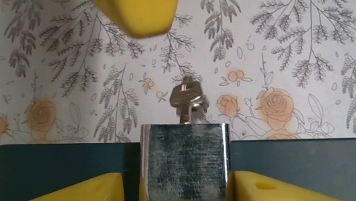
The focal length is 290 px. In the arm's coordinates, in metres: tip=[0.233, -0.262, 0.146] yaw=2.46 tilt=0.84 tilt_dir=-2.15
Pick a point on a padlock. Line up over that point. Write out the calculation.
Padlock: at (185, 164)
Where the gripper would land: (177, 185)
Offset right in the image ≈ 0.003 m
Offset up in the image ≈ 0.005 m
Image right, in the arm's axes = (cos(yaw), sin(yaw)) = (cos(2.46), sin(2.46)) = (-0.777, 0.630)
Image up, in the arm's axes = (-sin(yaw), cos(yaw)) = (-0.630, -0.777)
Move = offset right × image right + offset up × image up = 0.003 × (-0.777, 0.630) + 0.005 × (-0.630, -0.777) = (-0.005, -0.002) m
Target = tip + move = (0.233, -0.262) + (-0.005, -0.002) = (0.228, -0.264) m
Distance to move = √((-0.005)² + (-0.002)²) = 0.005 m
Lined up before moving (within 0.02 m)? 0.005 < 0.02, so yes
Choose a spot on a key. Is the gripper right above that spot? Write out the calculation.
Key: at (187, 100)
Where the gripper would land: (177, 185)
Offset right in the image ≈ 0.004 m
Offset up in the image ≈ 0.030 m
Image right, in the arm's axes = (cos(yaw), sin(yaw)) = (cos(2.46), sin(2.46)) = (-0.777, 0.630)
Image up, in the arm's axes = (-sin(yaw), cos(yaw)) = (-0.630, -0.777)
Move = offset right × image right + offset up × image up = 0.004 × (-0.777, 0.630) + 0.030 × (-0.630, -0.777) = (-0.022, -0.021) m
Target = tip + move = (0.233, -0.262) + (-0.022, -0.021) = (0.211, -0.283) m
Distance to move = √((-0.022)² + (-0.021)²) = 0.030 m
Lined up (within 0.02 m)? 0.030 ≥ 0.02, so no
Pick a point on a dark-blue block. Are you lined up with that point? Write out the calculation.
Dark-blue block: at (45, 168)
Where the gripper would land: (177, 185)
Offset right in the image ≈ -0.050 m
Offset up in the image ≈ 0.007 m
Image right, in the arm's axes = (cos(yaw), sin(yaw)) = (cos(2.46), sin(2.46)) = (-0.777, 0.630)
Image up, in the arm's axes = (-sin(yaw), cos(yaw)) = (-0.630, -0.777)
Move = offset right × image right + offset up × image up = -0.050 × (-0.777, 0.630) + 0.007 × (-0.630, -0.777) = (0.034, -0.037) m
Target = tip + move = (0.233, -0.262) + (0.034, -0.037) = (0.267, -0.299) m
Distance to move = √(0.034² + (-0.037)²) = 0.050 m
Lined up (within 0.02 m)? 0.050 ≥ 0.02, so no
